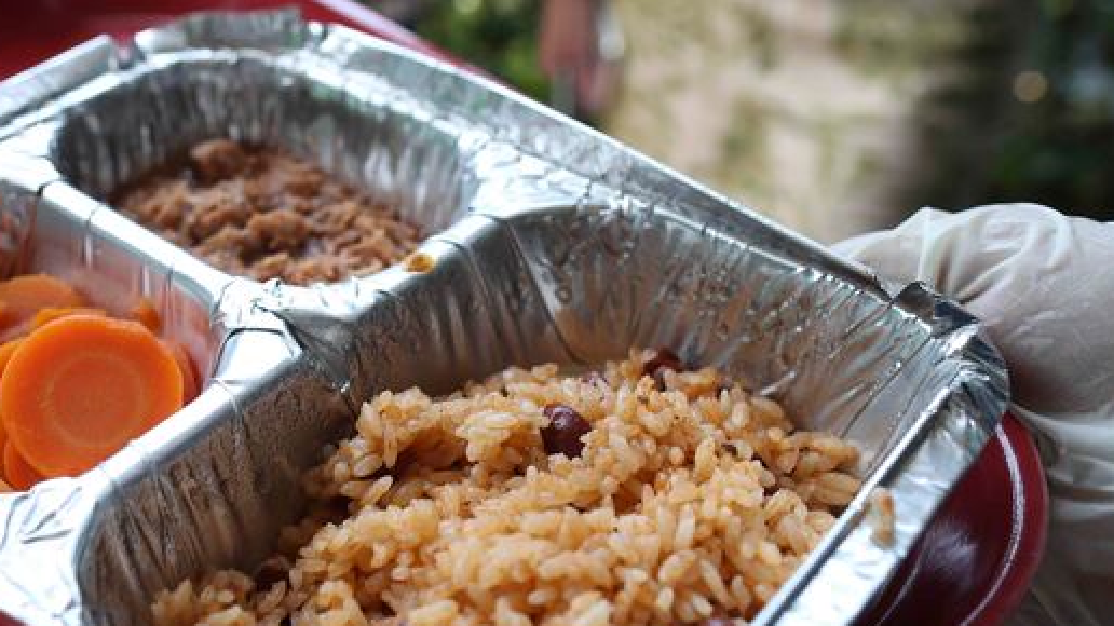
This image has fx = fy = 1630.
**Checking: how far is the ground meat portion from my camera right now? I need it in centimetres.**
31.2

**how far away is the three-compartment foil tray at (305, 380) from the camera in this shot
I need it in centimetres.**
26.5

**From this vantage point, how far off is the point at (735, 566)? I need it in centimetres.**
23.4

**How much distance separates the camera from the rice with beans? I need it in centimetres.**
22.7

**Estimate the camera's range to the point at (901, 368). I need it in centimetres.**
25.8

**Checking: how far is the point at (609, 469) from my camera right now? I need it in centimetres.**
24.8

